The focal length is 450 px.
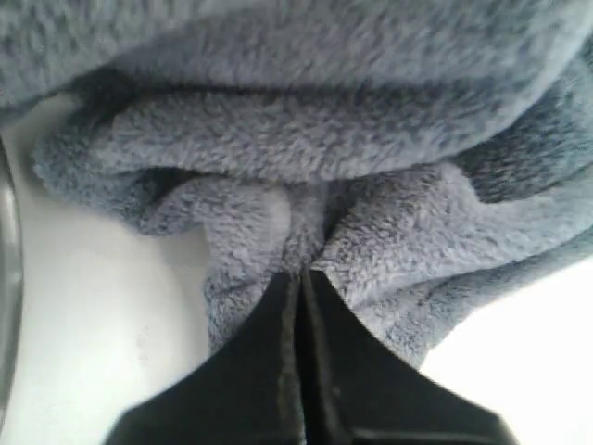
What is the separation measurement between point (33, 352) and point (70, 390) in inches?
0.61

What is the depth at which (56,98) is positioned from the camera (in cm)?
13.5

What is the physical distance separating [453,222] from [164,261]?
0.090 m

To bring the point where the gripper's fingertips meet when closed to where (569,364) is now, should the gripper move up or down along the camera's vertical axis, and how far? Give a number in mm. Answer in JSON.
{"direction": "down", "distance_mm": 33}

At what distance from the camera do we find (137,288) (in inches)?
5.52

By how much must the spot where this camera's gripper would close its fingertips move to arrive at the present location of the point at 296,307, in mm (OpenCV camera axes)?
(-1, -10, -24)

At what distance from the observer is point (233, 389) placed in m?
0.063

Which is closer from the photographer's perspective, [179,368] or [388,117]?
[388,117]

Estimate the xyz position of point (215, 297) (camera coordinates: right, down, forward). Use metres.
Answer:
(-0.023, 0.028, 0.132)

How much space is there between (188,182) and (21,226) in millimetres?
49

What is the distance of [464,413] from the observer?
0.056 meters

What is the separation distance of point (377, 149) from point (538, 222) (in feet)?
0.232

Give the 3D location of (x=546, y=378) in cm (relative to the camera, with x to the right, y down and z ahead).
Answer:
(9.8, 6.9, 18.0)

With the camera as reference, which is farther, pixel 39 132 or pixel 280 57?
pixel 39 132

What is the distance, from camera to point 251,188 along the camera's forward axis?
4.91 inches

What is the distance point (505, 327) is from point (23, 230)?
0.552 ft

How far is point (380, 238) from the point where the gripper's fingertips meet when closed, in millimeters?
35

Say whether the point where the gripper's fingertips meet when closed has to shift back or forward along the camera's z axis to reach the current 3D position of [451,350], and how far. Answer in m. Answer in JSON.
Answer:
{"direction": "forward", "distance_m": 0.049}

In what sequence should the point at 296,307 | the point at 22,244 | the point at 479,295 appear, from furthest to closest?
the point at 479,295 > the point at 22,244 > the point at 296,307

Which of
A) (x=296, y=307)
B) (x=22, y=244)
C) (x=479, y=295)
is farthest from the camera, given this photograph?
(x=479, y=295)

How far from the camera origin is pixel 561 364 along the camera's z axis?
0.597 ft

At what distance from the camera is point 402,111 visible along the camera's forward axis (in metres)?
0.104

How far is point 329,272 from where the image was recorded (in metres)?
0.133

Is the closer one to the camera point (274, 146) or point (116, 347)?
point (274, 146)

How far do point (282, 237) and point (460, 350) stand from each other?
8.8 cm

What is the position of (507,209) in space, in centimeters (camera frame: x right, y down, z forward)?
(6.7, 0.2, 14.4)

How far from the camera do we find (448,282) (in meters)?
0.159
